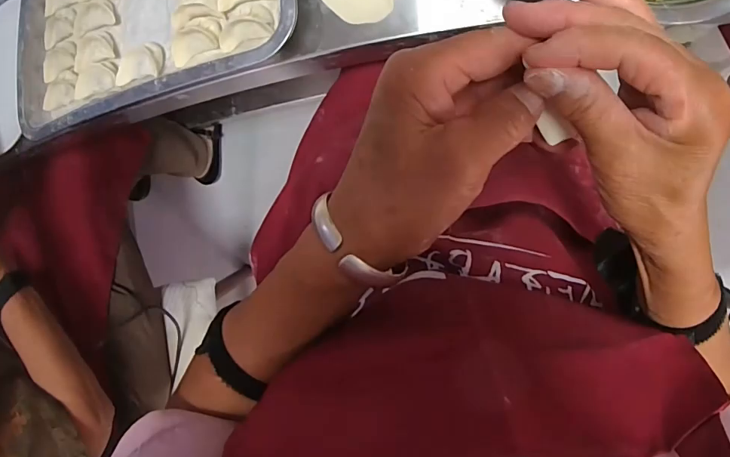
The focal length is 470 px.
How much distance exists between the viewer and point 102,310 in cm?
52.0

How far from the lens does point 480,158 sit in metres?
0.178

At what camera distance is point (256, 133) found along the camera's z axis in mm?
1023

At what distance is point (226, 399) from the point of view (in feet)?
0.849

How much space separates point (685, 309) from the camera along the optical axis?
0.209 meters

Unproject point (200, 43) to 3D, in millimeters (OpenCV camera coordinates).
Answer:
(-151, -151, 366)

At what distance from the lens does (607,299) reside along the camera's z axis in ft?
0.963

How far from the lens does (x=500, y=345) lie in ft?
0.689

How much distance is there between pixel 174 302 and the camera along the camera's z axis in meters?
0.651

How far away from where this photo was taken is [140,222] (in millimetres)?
1129

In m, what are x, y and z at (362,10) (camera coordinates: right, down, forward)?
(-0.009, -0.171, 0.345)

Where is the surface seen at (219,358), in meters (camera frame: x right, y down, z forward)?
(-0.089, 0.075, 0.260)
